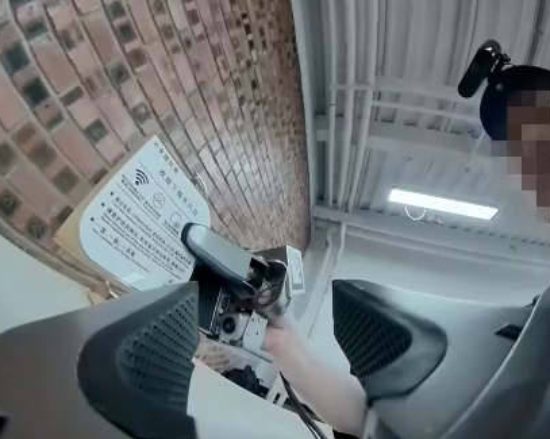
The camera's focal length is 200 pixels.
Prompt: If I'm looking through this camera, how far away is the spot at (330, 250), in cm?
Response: About 310.8 cm

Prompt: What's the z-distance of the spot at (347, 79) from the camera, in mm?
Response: About 1263 mm

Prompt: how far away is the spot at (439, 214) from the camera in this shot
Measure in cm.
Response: About 253.2 cm

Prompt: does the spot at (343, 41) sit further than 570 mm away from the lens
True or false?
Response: True

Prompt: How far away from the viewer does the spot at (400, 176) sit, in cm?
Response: About 238.1 cm

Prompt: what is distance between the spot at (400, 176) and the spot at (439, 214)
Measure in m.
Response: About 0.912 m

